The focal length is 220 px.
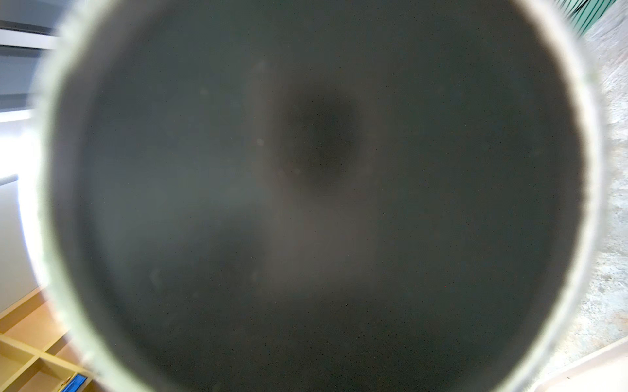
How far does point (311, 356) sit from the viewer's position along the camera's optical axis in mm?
67

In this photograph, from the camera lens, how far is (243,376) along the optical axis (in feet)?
0.218

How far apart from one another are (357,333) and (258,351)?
0.033 metres

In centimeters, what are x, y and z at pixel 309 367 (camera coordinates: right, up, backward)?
(-0.4, -4.9, -6.6)

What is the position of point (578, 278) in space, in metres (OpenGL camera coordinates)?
(0.085, -0.027, -0.073)

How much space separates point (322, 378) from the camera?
0.066 m

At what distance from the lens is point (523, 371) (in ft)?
0.243

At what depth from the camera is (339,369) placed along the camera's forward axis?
67 mm

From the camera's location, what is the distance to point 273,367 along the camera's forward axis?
0.217 feet

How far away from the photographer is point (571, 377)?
0.697 feet

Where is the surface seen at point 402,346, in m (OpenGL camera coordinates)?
(0.025, -0.045, -0.070)

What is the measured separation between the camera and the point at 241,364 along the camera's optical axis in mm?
67

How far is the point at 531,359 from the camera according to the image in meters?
0.075
